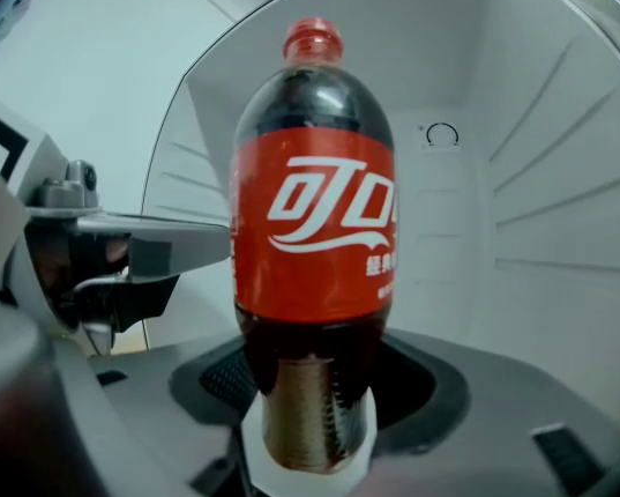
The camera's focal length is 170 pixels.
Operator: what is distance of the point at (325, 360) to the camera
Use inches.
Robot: Roughly 2 in.
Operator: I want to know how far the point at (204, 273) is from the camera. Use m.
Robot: Roughly 0.22 m.
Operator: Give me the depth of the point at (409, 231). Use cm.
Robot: Roughly 22 cm.
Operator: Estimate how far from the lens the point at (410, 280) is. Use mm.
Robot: Roughly 217 mm.
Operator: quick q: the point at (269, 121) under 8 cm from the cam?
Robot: Yes.
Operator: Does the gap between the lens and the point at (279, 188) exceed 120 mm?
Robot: No.
